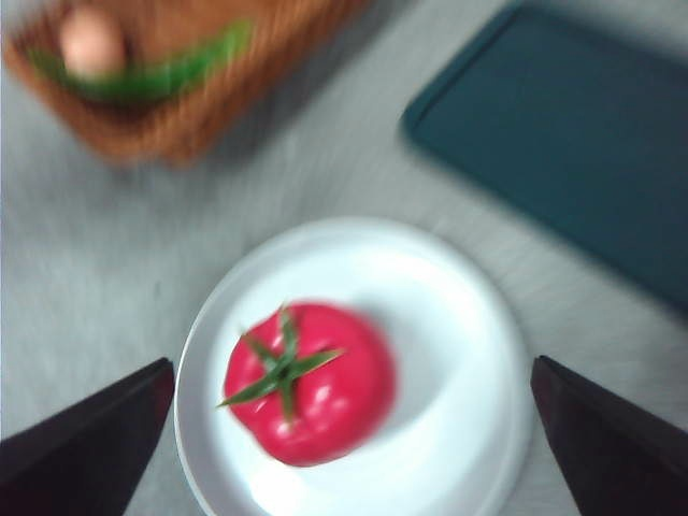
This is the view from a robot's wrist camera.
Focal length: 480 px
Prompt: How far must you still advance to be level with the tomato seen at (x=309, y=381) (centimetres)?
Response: ~7.6 centimetres

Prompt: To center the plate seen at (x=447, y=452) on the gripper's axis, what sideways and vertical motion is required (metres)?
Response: right: 0.047 metres, down: 0.106 metres

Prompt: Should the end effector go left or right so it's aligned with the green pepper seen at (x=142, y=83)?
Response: left

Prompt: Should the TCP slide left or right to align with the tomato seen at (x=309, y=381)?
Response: left

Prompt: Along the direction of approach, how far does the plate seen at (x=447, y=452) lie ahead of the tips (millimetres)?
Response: ~86 millimetres

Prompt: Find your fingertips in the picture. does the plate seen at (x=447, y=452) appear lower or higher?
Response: lower

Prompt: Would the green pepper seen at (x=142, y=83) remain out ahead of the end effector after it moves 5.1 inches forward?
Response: yep

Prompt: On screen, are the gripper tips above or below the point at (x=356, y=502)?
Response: above

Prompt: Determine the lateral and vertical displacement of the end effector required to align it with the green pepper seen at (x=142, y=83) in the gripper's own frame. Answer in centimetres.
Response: left: 14.4 centimetres, up: 6.2 centimetres

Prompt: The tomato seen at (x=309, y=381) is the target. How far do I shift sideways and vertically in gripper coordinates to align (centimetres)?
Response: left: 2.0 centimetres, down: 5.7 centimetres

